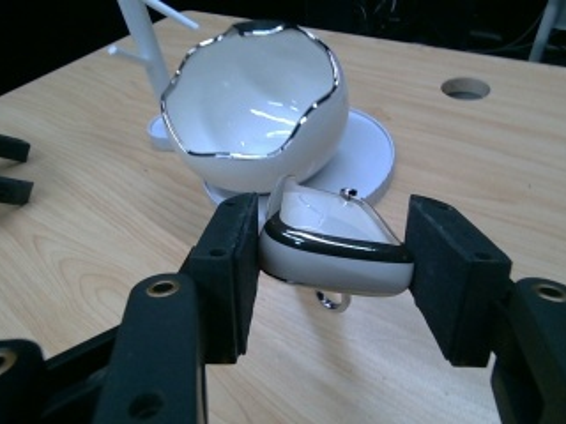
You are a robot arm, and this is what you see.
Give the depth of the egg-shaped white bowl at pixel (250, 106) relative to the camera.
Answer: The camera is separated from the egg-shaped white bowl at pixel (250, 106) by 13.3 inches.
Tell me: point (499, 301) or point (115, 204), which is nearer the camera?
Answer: Comparing how far point (499, 301) and point (115, 204) are from the camera, the nearer is point (499, 301).
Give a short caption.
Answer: Gripper holding a white piece near a bowl
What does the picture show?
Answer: A black robotic gripper holds a small white object with a dark shiny band, in front of a white bowl with a wavy silver rim on a light wooden table.
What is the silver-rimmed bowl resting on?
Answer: A round white plate or saucer
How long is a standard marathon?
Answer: About 42.2 km (26.2 miles)
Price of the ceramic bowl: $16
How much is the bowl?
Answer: $16
